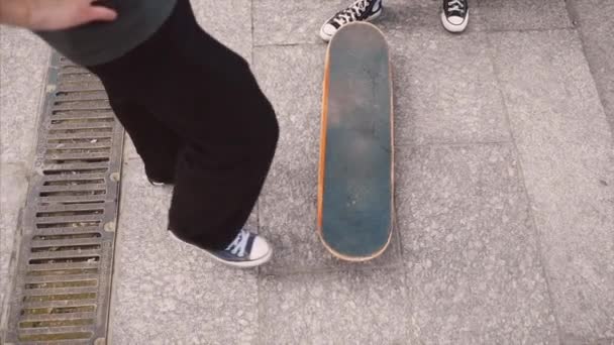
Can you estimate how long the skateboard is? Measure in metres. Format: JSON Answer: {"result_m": 0.76}
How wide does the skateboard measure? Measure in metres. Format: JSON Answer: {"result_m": 0.23}
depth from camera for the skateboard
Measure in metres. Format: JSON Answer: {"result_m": 2.08}
